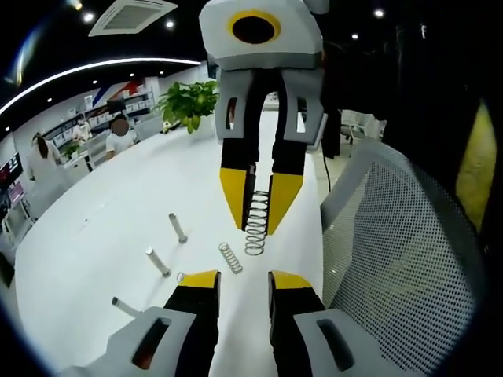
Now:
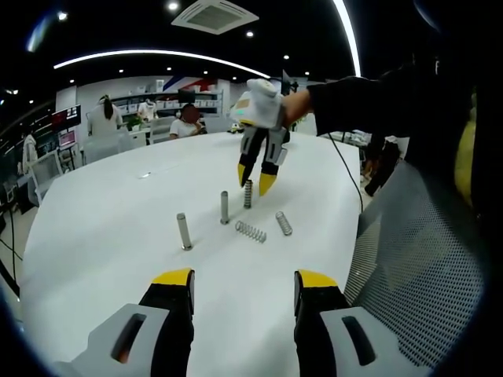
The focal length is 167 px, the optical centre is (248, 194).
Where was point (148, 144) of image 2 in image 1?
[89, 169]
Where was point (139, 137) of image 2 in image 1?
[80, 165]
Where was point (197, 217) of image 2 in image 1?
[139, 271]
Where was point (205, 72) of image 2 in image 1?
[131, 75]
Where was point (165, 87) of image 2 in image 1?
[94, 102]
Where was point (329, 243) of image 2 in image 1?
[293, 263]
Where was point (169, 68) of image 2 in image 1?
[95, 81]
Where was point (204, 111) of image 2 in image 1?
[138, 113]
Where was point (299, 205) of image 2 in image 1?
hidden
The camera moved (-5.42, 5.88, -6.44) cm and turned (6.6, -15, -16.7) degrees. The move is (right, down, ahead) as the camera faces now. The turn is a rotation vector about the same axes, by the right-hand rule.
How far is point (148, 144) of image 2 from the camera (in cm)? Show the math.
Match in image 1: (89, 169)
Lens distortion: too large to triangulate
Depth ≈ 250.5 cm
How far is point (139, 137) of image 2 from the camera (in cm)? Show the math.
Match in image 1: (80, 165)
Lens distortion: too large to triangulate
Depth ≈ 229.0 cm
